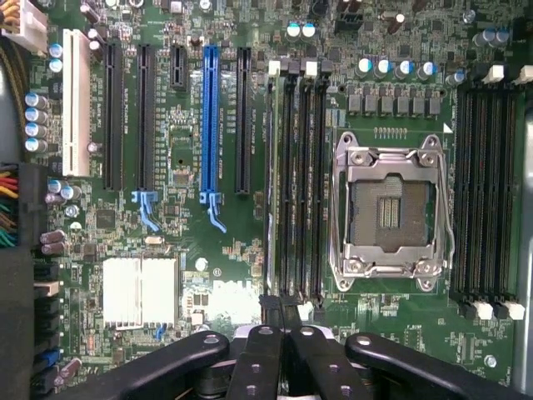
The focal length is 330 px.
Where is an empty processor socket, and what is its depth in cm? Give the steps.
Location: (391, 208)
Edge pixels: (391, 148), (391, 277)
Size in pixels = 277 - 148 = 129 px
Actual size ≈ 8.3 cm
Distance = focal length · actual size / size in pixels = 330 · 8.3 / 129 = 21.2 cm
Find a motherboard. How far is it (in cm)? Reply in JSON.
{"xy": [192, 126], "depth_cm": 20.9}
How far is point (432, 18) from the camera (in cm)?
21.2
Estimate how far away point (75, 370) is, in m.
0.210
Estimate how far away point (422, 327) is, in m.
0.218
